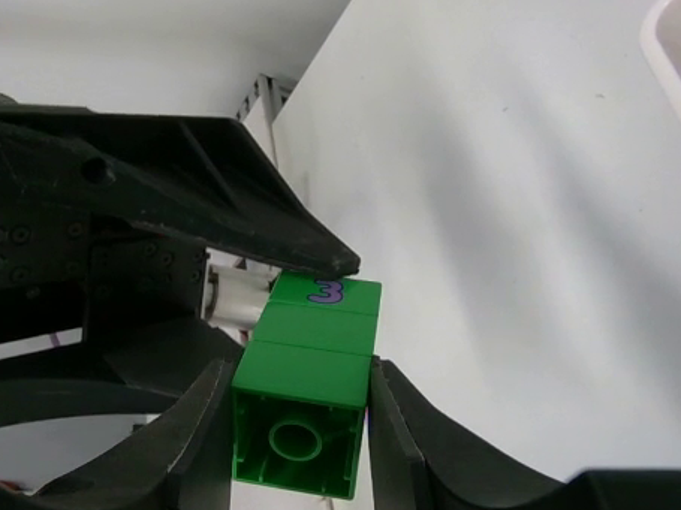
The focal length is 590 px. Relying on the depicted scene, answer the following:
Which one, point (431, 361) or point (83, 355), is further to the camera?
point (431, 361)

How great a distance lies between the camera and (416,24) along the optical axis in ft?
1.76

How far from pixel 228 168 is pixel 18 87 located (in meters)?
0.71

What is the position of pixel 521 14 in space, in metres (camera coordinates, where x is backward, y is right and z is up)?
(-0.428, 0.127, 0.169)

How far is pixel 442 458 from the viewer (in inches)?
3.26

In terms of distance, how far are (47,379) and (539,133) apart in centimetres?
32.8

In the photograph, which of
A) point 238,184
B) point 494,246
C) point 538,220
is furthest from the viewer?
point 494,246

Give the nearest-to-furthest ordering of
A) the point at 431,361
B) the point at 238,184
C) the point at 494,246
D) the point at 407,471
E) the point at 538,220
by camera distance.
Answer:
the point at 407,471 → the point at 238,184 → the point at 538,220 → the point at 494,246 → the point at 431,361

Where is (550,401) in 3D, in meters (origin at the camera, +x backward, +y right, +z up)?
(-0.346, 0.123, -0.086)

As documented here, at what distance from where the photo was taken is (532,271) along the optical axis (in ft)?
1.23

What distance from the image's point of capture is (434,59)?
0.50 m

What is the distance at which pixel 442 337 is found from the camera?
43.3 centimetres

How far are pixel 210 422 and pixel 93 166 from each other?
10.3 cm

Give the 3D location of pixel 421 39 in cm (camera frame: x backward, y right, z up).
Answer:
(-52.5, 7.0, 18.7)

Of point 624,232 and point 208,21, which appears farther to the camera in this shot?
point 208,21

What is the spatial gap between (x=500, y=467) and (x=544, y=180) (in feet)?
1.08

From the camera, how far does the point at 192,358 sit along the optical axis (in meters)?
0.22

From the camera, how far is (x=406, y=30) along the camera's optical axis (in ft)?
1.80

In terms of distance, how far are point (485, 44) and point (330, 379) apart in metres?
0.38

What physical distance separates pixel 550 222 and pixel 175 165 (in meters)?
0.25

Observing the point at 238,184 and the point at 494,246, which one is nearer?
the point at 238,184

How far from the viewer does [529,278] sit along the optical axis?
0.38m

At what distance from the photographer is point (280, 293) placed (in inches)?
6.63
